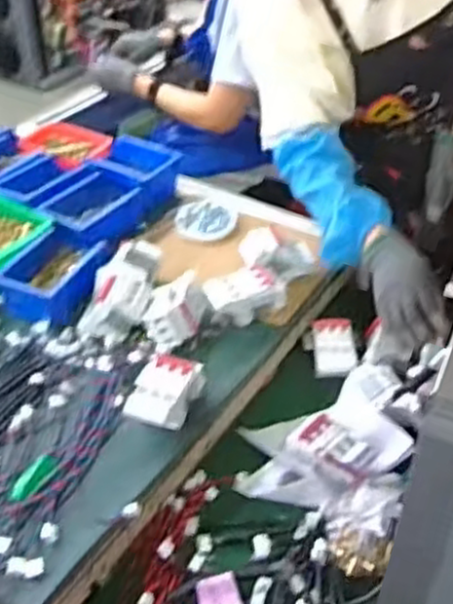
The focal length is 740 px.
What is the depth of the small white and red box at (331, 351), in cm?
112.3
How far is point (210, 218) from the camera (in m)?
1.304
